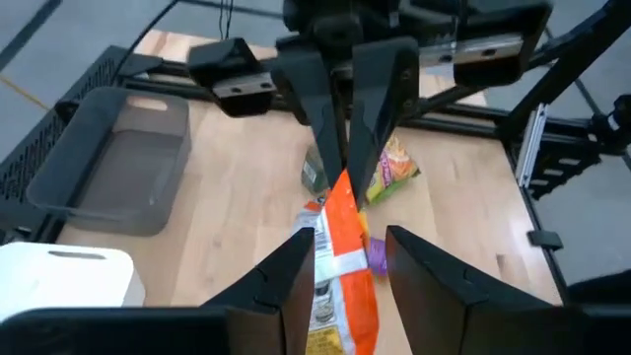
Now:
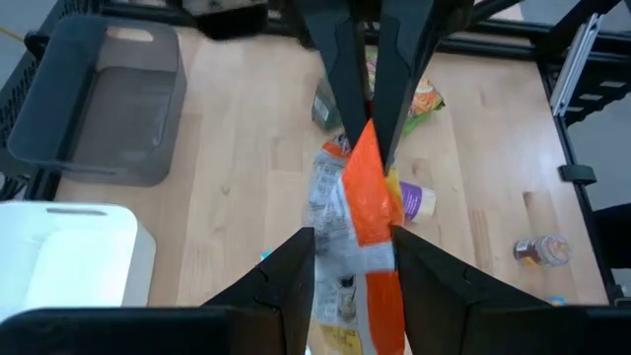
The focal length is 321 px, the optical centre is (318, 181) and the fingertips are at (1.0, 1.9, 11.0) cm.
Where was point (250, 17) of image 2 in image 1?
[262, 100]
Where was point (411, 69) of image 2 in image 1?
[374, 136]
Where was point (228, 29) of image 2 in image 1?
[243, 108]
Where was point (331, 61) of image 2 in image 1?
[318, 130]
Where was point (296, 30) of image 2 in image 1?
[293, 107]
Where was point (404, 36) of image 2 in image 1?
[368, 113]
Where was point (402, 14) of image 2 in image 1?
[366, 97]
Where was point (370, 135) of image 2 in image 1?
[345, 181]
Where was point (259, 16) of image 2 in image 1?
[269, 100]
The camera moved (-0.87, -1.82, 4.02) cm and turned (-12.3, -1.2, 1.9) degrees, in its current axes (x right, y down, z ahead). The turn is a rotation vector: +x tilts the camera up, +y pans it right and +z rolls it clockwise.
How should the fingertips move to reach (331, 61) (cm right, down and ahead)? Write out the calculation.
Match in image 1: (318, 130)
Lens distortion: small
Without the rotation = (318, 130) rotated by (12.3, 1.2, -1.9) degrees = (322, 56)
Parallax in x = 322 - 331 = -9 px, too small to triangulate
Depth ≈ 11.3 cm
Right of the camera = (x - centre x) * depth / focal length = (331 - 318) * 11.3 / 321 = 0.5 cm
Down from the camera = (y - centre y) * depth / focal length = (61 - 181) * 11.3 / 321 = -4.2 cm
From the fingertips = (right, down, depth) - fingertips = (0.5, -4.2, 11.3) - (1.0, 1.9, 11.0) = (-0.5, -6.1, 0.3) cm
Between the fingers? no
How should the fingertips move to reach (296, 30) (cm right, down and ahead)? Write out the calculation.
Match in image 1: (293, 107)
Lens distortion: small
Without the rotation = (293, 107) rotated by (12.3, 1.2, -1.9) degrees = (294, 30)
Parallax in x = 294 - 296 = -2 px, too small to triangulate
Depth ≈ 14.3 cm
Right of the camera = (x - centre x) * depth / focal length = (296 - 318) * 14.3 / 321 = -1.0 cm
Down from the camera = (y - centre y) * depth / focal length = (30 - 181) * 14.3 / 321 = -6.7 cm
From the fingertips = (right, down, depth) - fingertips = (-1.0, -6.7, 14.3) - (1.0, 1.9, 11.0) = (-2.0, -8.6, 3.3) cm
Between the fingers? no
